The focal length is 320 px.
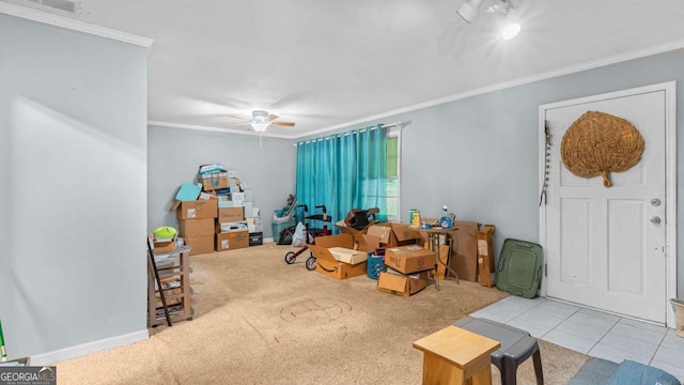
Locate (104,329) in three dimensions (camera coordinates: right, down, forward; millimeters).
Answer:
(-1799, 1039, 2398)

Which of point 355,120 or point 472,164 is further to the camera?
point 355,120

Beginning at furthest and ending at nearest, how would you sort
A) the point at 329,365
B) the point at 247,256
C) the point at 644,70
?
the point at 247,256
the point at 644,70
the point at 329,365

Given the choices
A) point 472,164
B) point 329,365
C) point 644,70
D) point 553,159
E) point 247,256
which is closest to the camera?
point 329,365

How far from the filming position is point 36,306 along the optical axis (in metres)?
2.18

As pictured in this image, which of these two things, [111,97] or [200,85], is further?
[200,85]

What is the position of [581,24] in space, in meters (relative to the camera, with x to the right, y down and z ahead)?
(1.80, -1.26, 2.38)

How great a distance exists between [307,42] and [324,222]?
4.20 meters

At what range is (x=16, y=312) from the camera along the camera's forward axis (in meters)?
2.12

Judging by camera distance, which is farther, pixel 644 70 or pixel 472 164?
pixel 472 164

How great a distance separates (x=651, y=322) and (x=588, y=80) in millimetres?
2310

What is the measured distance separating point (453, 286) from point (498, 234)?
2.73 feet

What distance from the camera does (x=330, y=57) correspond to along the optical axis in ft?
9.75

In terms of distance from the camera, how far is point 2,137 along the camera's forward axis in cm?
209

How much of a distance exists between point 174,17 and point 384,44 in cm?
161

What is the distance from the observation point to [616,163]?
294 cm

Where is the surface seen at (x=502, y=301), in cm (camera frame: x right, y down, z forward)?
(172, 116, 340)

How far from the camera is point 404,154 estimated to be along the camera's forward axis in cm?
500

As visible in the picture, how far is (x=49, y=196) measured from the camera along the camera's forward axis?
2.23 metres

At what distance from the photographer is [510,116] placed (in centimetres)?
374

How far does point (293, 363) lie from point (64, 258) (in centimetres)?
180

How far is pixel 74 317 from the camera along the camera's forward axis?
2.30m

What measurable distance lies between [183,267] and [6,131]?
5.14 ft
